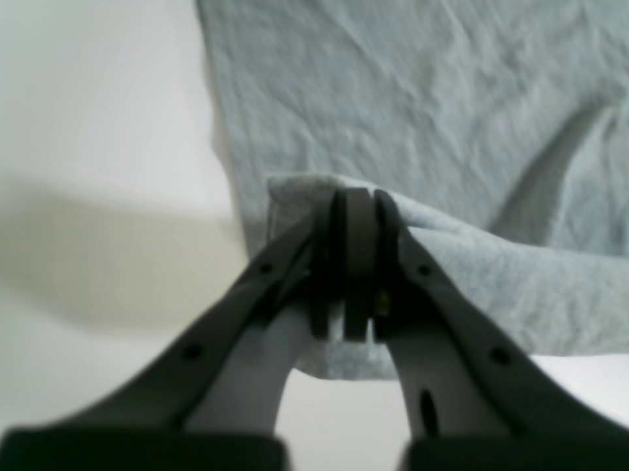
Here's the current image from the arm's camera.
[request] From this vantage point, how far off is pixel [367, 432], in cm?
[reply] Looks like 21 cm.
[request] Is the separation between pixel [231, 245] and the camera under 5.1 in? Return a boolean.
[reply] False
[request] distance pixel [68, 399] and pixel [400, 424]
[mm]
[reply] Roughly 186 mm in a straight line.
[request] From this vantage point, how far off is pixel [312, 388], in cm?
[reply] Somewhere near 21 cm.
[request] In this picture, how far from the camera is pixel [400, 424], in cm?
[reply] Estimated at 21 cm.
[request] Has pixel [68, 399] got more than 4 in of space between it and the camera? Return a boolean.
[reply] True
